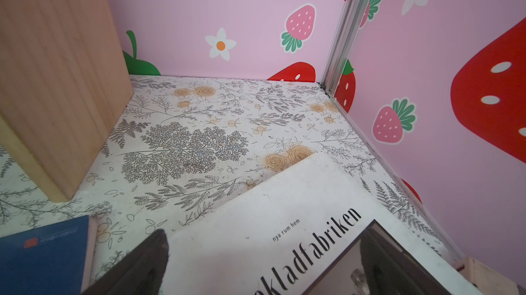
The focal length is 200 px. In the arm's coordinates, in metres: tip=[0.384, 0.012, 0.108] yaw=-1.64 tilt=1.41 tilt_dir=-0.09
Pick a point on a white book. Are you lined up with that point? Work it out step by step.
White book: pixel (260, 215)
Where the gripper would land if lowered vertically: (250, 289)
Gap right in the image ≈ 0.006 m
Gap up in the image ≈ 0.048 m
Image right, in the arm's axes = (cos(yaw), sin(yaw)) = (cos(-1.64), sin(-1.64)) = (-0.069, -0.998)
Image up, in the arm's axes = (-sin(yaw), cos(yaw)) = (0.998, -0.069)
Move = gap right · image right + gap up · image up = 0.006 · (-0.069, -0.998) + 0.048 · (0.998, -0.069) = (0.047, -0.009) m
New position = tip + move = (0.384, 0.012) + (0.047, -0.009) = (0.431, 0.003) m
Distance to move = √(0.047² + (-0.009)²) = 0.048 m
Lined up (within 0.02 m)? 0.048 ≥ 0.02, so no
